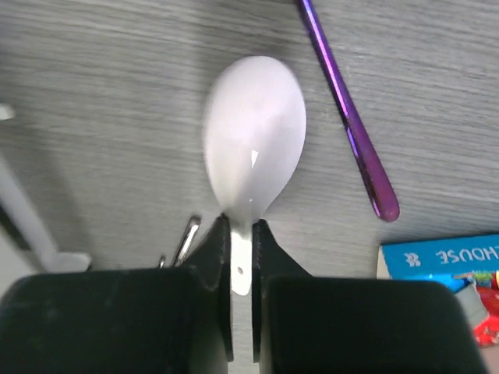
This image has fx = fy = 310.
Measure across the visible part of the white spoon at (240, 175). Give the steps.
Real size ≈ 3.3 cm
Edge pixels: (208, 175), (291, 175)
Size in pixels = 291 - 208 = 83 px
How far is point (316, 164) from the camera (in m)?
0.135
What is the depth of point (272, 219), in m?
0.159
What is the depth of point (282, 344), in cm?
3.0
